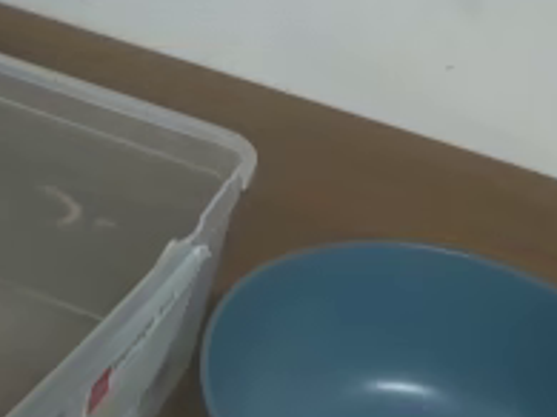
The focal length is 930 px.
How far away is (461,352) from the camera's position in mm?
371

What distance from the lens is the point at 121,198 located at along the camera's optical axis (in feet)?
1.188

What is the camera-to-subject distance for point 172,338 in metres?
0.323

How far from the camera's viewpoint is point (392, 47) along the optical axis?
621mm

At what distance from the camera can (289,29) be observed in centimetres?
63.8

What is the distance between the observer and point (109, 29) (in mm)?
680

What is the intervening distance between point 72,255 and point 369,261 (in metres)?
0.122

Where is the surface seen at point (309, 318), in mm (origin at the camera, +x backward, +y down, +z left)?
(-353, 42, -12)

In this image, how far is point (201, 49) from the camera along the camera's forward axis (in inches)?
26.17

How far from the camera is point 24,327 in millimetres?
382

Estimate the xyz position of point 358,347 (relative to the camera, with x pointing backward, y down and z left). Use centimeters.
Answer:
(-36.7, 5.5, -3.2)

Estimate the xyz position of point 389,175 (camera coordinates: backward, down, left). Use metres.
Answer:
(-0.578, -0.021, -0.070)

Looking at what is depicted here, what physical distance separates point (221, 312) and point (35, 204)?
11.4 centimetres

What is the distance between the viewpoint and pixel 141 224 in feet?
1.195
